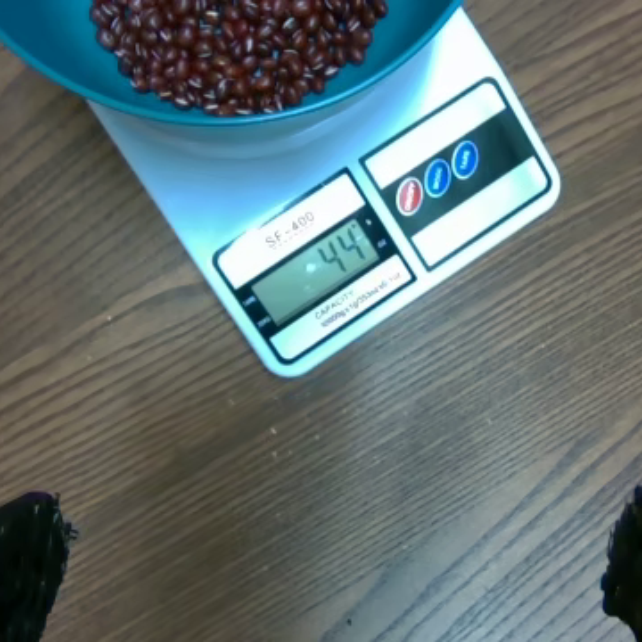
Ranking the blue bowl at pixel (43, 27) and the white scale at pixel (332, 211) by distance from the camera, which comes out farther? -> The white scale.
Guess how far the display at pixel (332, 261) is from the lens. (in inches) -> 9.7 inches.
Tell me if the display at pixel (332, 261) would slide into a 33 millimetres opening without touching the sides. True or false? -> True.
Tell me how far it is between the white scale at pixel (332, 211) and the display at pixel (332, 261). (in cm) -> 2.1 centimetres.
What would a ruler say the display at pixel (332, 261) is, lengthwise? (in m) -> 0.053 metres.
